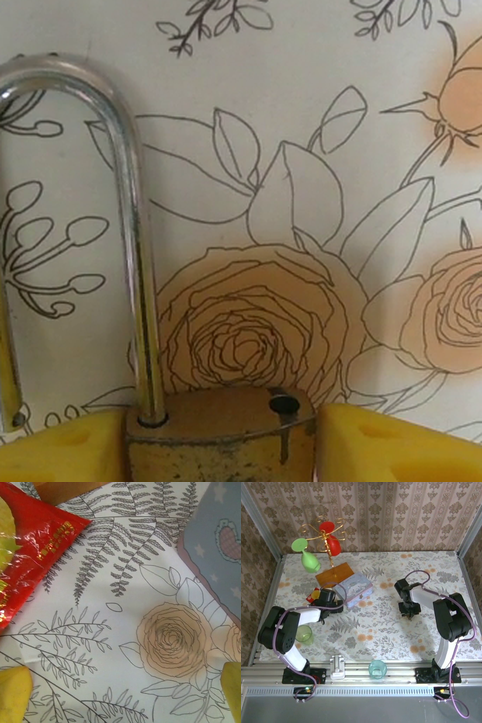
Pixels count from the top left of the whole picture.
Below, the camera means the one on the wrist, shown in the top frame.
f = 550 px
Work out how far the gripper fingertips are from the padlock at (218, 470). Roughly 0.4 inches.
